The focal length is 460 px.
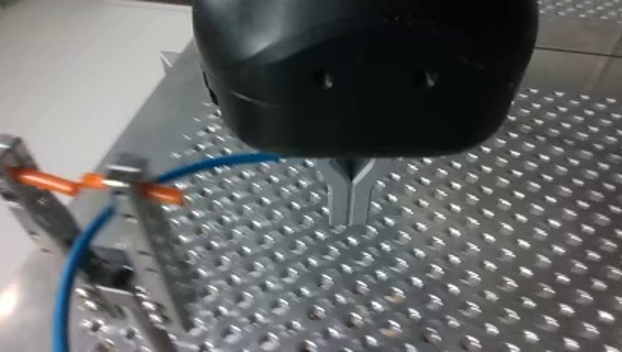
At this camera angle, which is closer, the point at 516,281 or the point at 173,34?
the point at 516,281

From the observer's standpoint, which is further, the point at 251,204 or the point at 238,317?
the point at 251,204

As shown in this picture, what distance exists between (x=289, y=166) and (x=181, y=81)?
0.14 metres

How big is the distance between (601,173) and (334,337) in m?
0.22

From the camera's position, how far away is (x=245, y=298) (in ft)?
0.82

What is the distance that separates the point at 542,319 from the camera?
243 millimetres

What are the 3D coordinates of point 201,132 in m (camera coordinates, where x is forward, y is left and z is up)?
(0.337, 0.080, 0.031)

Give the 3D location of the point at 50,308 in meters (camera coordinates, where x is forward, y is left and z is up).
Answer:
(0.245, 0.138, -0.071)

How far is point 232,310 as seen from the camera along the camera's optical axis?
0.803 feet

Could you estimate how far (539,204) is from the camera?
296 mm

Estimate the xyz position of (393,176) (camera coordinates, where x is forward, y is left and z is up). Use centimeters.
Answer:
(31.4, -5.6, -0.1)

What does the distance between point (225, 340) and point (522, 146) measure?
0.25m

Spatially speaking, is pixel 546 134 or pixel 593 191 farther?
pixel 546 134

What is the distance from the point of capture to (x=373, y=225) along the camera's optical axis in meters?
0.28

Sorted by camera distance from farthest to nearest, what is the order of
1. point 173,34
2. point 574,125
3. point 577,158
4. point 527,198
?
point 173,34, point 574,125, point 577,158, point 527,198

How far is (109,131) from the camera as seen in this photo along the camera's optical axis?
1.297 ft

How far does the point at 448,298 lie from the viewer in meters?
0.25

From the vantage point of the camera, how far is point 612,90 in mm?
382

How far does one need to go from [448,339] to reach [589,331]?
75mm

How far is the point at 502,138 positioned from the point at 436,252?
120 mm

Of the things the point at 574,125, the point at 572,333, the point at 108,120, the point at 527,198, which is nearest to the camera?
the point at 572,333

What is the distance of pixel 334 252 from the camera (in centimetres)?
27.1
